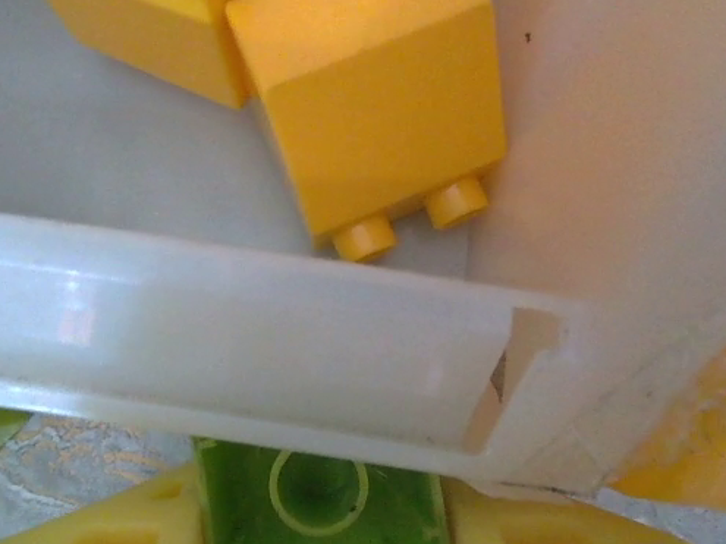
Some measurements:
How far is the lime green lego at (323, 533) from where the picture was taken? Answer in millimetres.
70 millimetres.
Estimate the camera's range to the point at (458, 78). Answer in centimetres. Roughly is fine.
7 centimetres.
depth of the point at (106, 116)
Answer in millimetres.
99 millimetres.
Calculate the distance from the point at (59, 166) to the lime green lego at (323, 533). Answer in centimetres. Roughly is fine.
8 centimetres.
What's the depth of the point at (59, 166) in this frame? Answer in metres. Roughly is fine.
0.10 metres.
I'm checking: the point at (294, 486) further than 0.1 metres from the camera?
No.
